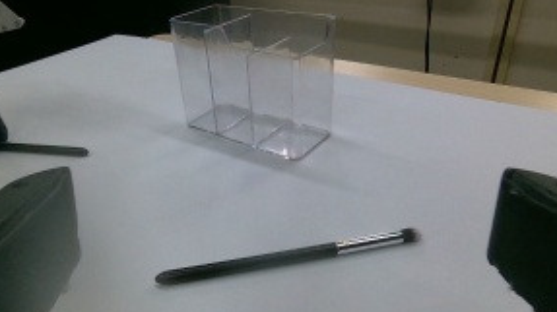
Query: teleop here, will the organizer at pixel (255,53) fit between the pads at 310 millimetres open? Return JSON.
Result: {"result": true}
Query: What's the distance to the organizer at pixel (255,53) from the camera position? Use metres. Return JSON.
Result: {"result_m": 0.308}
